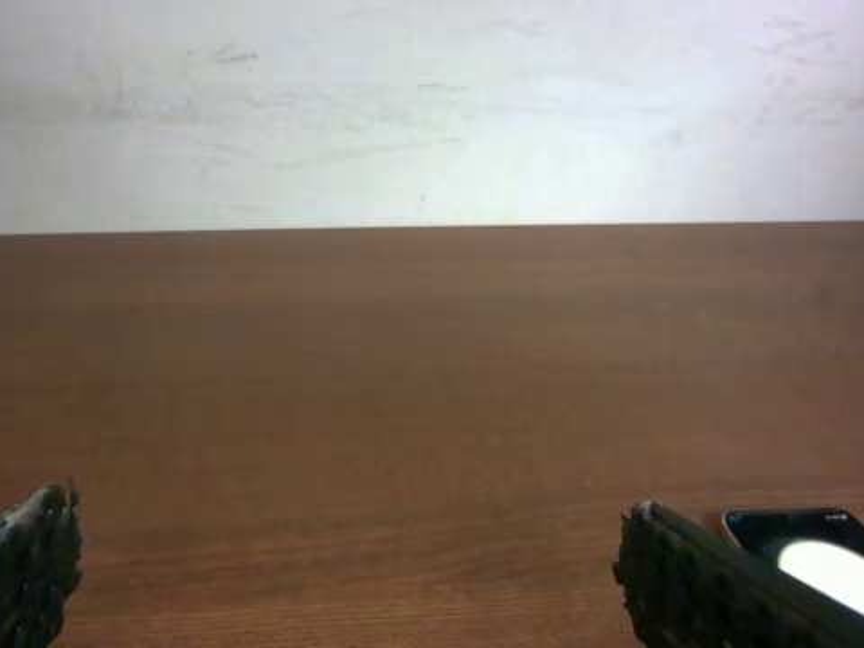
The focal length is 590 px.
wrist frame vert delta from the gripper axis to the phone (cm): 15.4 down
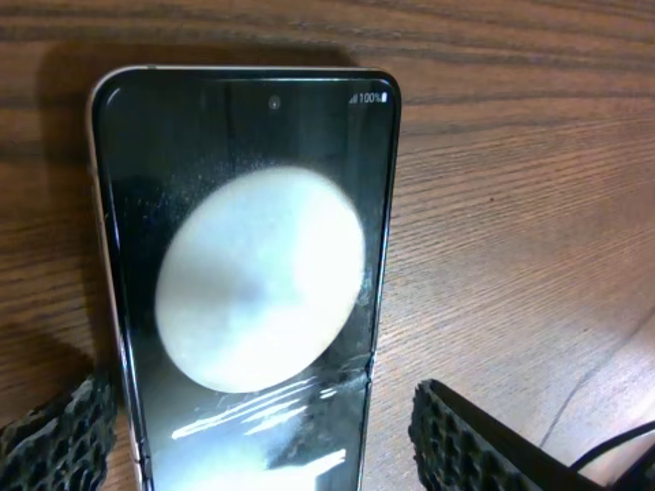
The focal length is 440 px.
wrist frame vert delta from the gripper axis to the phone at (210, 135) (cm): 5.4 up
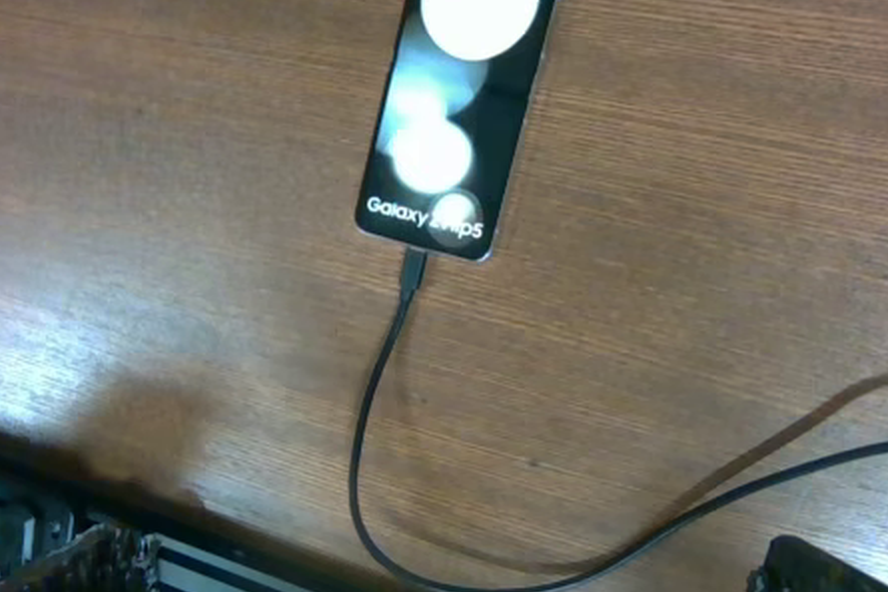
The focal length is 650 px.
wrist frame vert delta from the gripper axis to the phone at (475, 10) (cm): 8.0 up
